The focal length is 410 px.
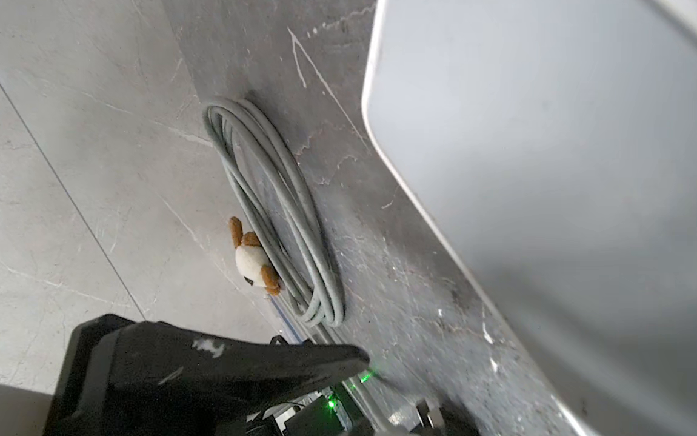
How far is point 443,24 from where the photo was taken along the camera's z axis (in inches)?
2.71

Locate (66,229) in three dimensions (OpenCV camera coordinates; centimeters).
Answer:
(-35.1, 1.3, 57.1)

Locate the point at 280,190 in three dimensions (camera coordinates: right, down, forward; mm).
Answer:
(-40, -16, 257)

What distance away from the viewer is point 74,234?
578 millimetres

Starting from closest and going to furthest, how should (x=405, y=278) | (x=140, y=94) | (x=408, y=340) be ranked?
1. (x=405, y=278)
2. (x=408, y=340)
3. (x=140, y=94)

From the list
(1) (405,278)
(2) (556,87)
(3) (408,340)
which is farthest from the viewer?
(3) (408,340)

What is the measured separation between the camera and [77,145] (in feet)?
1.793

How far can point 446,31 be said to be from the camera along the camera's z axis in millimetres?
69

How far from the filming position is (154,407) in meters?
0.152

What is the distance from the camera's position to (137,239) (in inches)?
24.20

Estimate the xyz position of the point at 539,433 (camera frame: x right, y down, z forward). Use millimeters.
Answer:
(69, 72, 138)

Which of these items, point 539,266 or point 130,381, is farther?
point 130,381

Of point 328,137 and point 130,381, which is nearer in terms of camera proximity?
point 130,381

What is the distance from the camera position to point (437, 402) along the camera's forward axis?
0.215m

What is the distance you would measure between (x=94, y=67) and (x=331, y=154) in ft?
1.491

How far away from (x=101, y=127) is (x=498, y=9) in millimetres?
596

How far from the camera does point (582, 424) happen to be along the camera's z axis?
0.258 ft

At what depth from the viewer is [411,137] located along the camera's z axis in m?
0.092

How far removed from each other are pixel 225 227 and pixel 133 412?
538 millimetres

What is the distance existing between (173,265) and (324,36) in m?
0.564

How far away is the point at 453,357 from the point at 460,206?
0.364ft

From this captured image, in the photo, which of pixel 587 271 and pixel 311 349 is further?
pixel 311 349

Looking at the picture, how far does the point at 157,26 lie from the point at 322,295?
43.3cm
